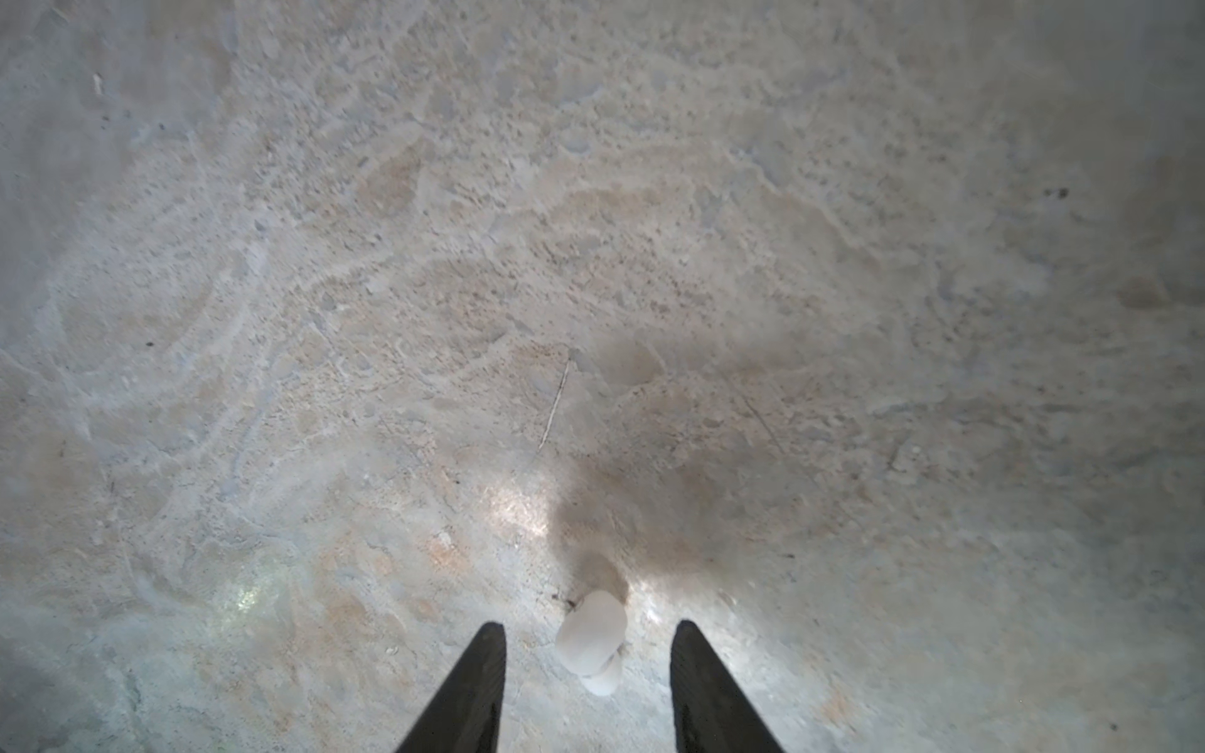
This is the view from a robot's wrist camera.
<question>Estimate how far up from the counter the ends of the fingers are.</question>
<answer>2.7 cm.</answer>
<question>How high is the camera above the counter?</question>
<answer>11.2 cm.</answer>
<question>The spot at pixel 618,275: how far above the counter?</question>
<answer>0.0 cm.</answer>
